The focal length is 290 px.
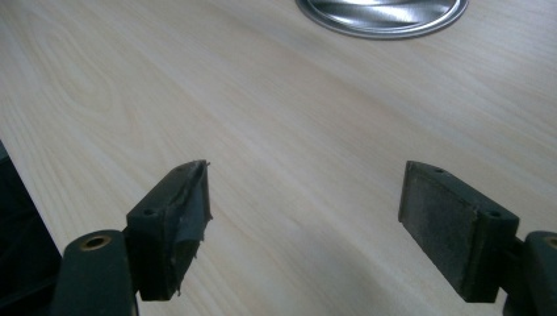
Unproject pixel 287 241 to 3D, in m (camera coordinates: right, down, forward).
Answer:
(0.004, 0.041, 0.141)

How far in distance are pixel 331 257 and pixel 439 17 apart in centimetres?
20.3

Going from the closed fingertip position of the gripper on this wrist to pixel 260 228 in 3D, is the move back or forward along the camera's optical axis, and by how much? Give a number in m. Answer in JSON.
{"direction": "forward", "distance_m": 0.032}

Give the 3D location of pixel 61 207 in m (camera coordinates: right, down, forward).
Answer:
(-0.122, 0.028, 0.159)

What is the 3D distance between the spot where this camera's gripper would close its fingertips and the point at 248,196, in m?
0.051

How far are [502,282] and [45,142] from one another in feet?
0.785

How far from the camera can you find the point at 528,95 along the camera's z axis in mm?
178

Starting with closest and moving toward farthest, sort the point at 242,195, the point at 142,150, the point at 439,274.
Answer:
the point at 439,274
the point at 242,195
the point at 142,150

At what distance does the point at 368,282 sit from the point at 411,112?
10.6cm

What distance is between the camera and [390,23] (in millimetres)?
219

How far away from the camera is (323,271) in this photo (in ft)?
0.433

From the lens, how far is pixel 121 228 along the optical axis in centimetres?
14.9

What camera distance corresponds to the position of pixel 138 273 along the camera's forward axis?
0.067m

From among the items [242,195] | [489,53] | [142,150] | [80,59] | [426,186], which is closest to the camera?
[426,186]

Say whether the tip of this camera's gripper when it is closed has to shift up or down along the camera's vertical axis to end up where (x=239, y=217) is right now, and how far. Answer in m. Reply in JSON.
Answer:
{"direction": "down", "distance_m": 0.025}

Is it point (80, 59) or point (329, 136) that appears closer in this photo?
point (329, 136)

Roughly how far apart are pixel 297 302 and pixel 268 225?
38 mm

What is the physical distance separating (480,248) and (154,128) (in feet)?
0.584

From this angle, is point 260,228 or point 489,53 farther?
point 489,53

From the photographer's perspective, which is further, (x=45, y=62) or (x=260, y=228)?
(x=45, y=62)

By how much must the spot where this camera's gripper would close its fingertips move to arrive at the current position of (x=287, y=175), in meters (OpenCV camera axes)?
(-0.004, 0.003, 0.047)

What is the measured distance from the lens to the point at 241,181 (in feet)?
0.524

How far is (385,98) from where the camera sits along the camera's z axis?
18.5cm

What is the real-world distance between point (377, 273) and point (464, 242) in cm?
6.6

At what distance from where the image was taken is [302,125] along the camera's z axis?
177mm

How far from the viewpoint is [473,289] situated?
70mm

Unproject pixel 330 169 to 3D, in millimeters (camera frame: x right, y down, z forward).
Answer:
(29, 6, 160)
